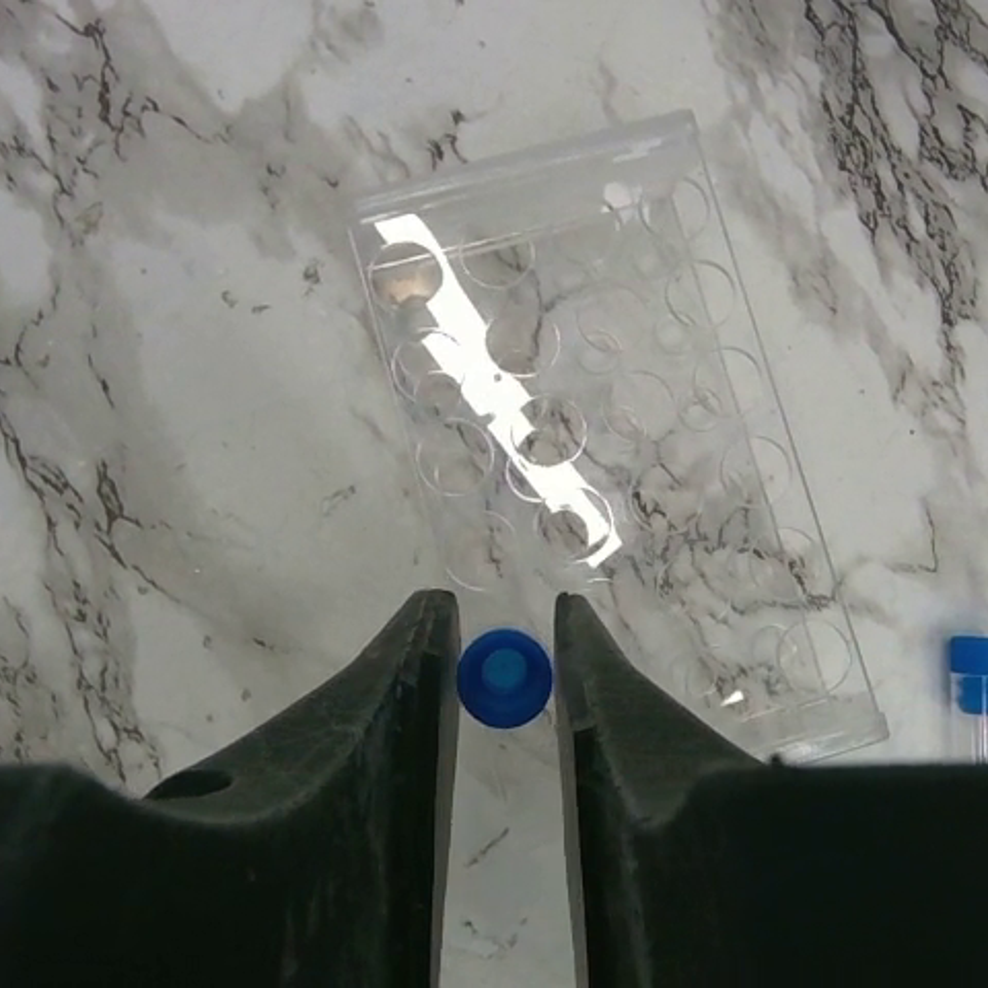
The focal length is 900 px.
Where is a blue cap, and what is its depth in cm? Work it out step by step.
Pixel: (503, 663)
Edges: (505, 628), (505, 727)
Size in the image = 727 − 628 = 99 px
Actual size ≈ 1.3 cm
Distance from the camera = focal length × actual size ÷ size in the image = 900 × 1.3 ÷ 99 = 11.8 cm
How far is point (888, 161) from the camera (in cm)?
22.2
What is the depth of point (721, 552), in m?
0.21
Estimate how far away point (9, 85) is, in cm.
21.4
